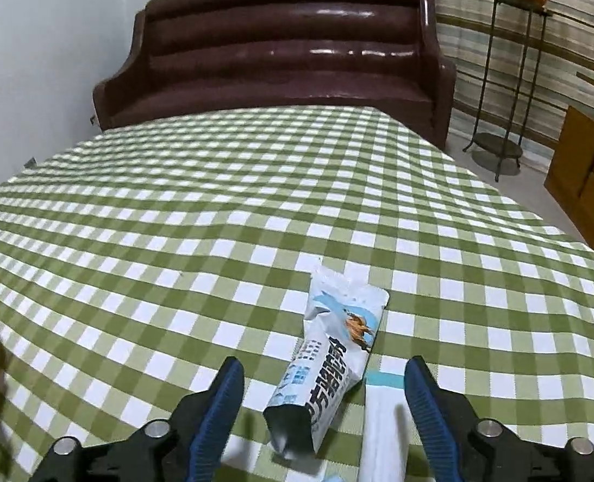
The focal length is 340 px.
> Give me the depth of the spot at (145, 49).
About 5.8 feet from the camera.
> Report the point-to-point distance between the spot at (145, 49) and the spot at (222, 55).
Just about 1.8 feet.
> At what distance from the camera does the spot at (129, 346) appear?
Somewhere near 0.5 feet.
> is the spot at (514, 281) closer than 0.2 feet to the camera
no
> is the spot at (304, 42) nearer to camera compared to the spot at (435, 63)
no
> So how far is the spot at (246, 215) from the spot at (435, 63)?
~5.1 feet
